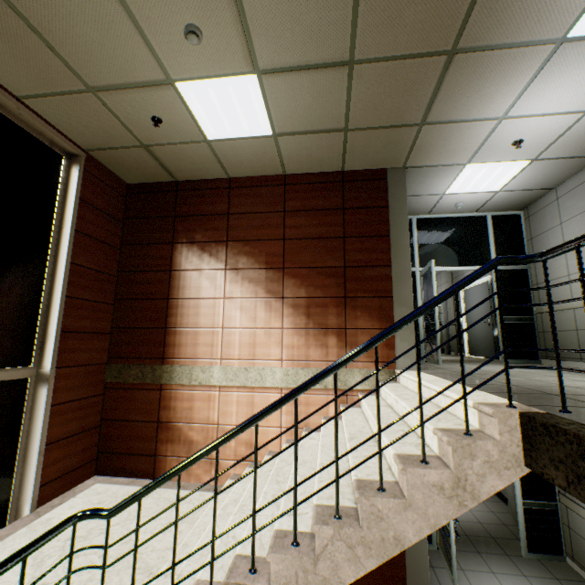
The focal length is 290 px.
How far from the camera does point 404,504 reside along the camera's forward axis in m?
1.74

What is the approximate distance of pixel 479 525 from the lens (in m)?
6.38

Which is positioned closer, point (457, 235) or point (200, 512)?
point (200, 512)

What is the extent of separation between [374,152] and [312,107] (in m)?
1.33

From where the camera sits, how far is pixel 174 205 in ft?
17.5

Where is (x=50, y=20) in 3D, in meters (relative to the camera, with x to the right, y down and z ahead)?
(-2.23, -2.51, 2.70)

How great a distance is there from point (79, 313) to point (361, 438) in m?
4.34

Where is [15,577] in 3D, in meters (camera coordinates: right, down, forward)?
(-2.53, 2.60, 2.67)

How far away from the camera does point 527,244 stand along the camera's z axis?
6293 millimetres

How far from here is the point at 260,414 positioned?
1.99m

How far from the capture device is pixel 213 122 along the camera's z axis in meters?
3.92

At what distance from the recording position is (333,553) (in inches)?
68.4

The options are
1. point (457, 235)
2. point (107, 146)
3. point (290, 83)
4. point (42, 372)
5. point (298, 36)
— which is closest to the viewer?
point (298, 36)

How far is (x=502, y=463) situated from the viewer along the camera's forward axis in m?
1.71

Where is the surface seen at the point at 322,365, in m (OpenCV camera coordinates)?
(0.46, 1.13, 4.54)

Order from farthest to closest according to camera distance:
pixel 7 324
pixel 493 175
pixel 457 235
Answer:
pixel 457 235 > pixel 493 175 > pixel 7 324

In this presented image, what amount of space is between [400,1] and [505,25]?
1051 mm

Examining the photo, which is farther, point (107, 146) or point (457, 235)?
point (457, 235)

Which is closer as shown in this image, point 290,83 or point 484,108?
point 290,83

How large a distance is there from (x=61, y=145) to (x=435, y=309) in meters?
6.60

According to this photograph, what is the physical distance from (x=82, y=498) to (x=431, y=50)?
6853 millimetres

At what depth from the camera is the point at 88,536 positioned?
3.24m

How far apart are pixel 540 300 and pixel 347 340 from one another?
4.43 meters
